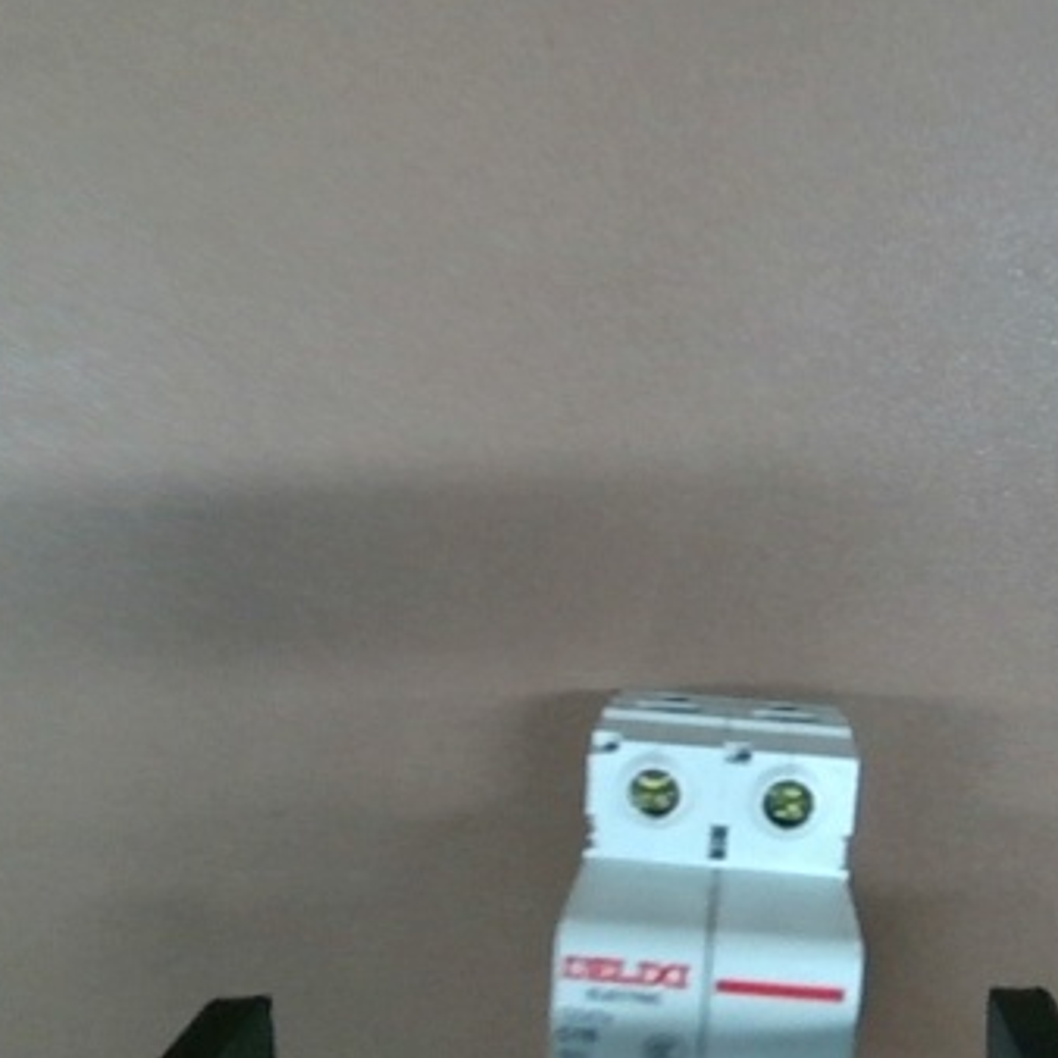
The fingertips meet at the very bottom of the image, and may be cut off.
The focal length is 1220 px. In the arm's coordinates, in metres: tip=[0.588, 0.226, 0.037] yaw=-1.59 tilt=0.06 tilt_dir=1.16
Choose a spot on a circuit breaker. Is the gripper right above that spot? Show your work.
Circuit breaker: at (708, 962)
Going straight down, the gripper lands at: (631, 1015)
Gap right in the picture ≈ 0.011 m
Gap up in the picture ≈ 0.015 m
Picture right, in the arm's axes = (cos(yaw), sin(yaw)) = (cos(-1.59), sin(-1.59)) = (-0.019, -1.000)
Picture up, in the arm's axes = (-sin(yaw), cos(yaw)) = (1.000, -0.019)
Move = gap right × picture right + gap up × picture up = 0.011 × (-0.019, -1.000) + 0.015 × (1.000, -0.019) = (0.015, -0.011) m
Goal = tip + move = (0.588, 0.226) + (0.015, -0.011) = (0.603, 0.215) m
Length of the move = √(0.015² + (-0.011)²) = 0.019 m
Lined up (within 0.02 m)? 0.019 < 0.02, so yes
